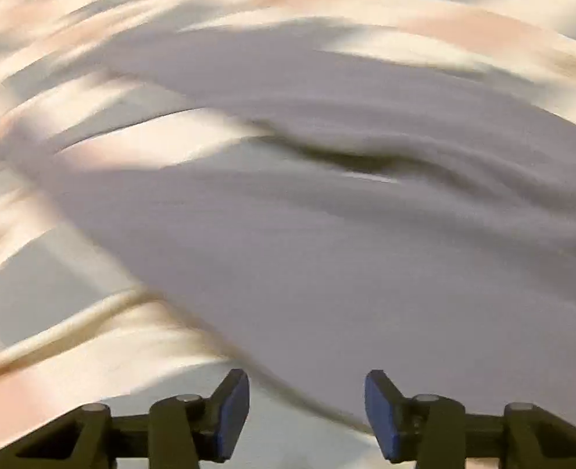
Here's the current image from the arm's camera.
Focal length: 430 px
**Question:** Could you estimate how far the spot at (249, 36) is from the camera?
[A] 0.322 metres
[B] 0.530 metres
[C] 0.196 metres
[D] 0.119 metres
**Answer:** [B]

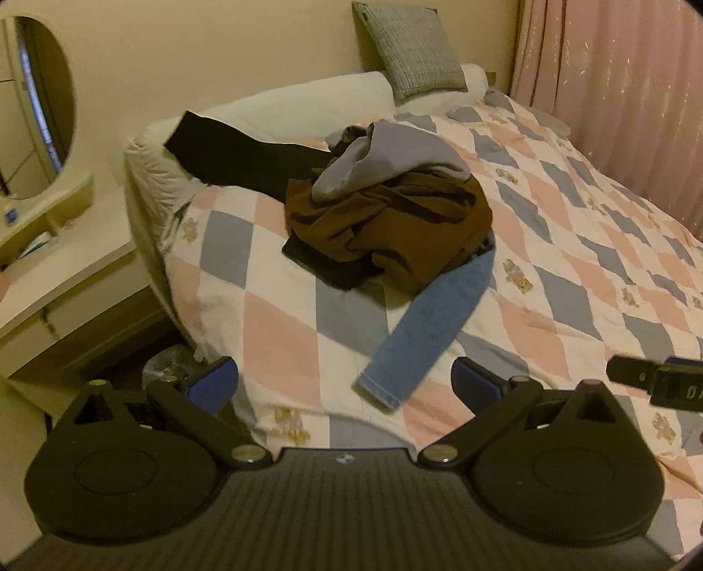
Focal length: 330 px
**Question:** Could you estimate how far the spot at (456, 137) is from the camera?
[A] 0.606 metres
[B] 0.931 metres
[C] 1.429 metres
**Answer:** [B]

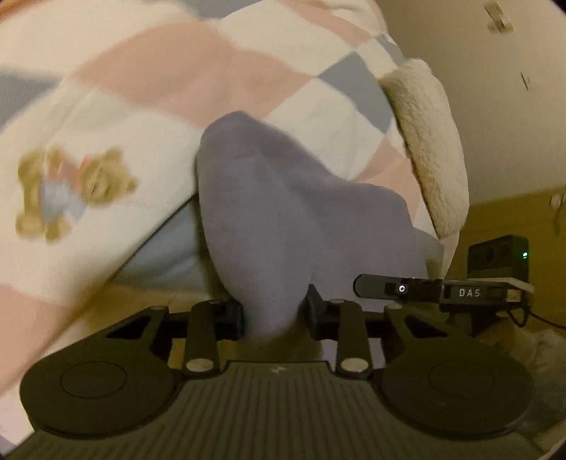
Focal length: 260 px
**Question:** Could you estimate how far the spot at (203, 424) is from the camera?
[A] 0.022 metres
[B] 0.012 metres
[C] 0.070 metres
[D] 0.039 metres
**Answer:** [D]

